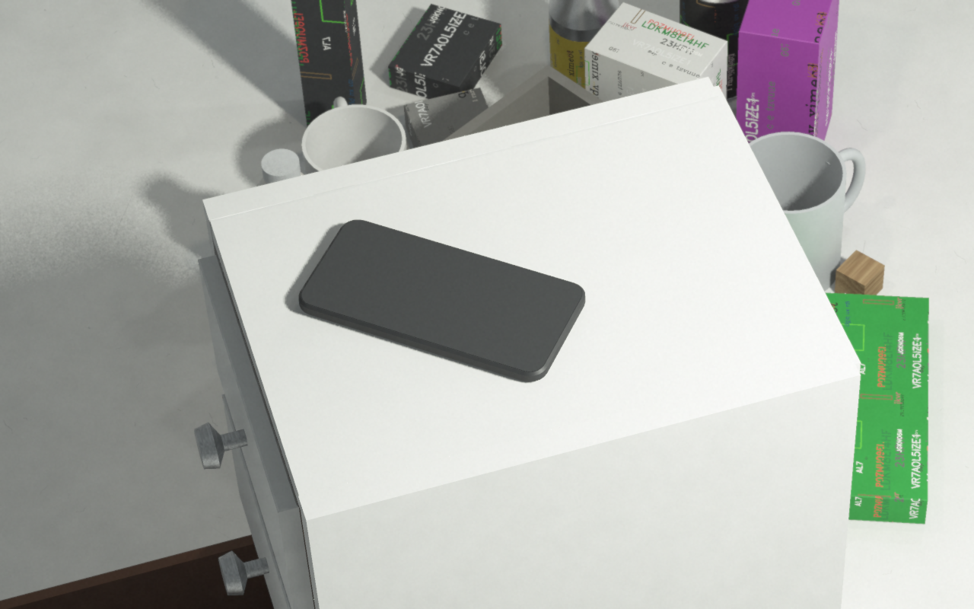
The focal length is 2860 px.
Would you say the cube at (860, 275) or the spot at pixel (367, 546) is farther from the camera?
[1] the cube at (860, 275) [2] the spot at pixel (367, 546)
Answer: 1
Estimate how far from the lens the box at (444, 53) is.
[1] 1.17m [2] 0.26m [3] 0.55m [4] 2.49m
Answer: 4
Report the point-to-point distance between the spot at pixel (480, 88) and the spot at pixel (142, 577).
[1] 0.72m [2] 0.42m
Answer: 1
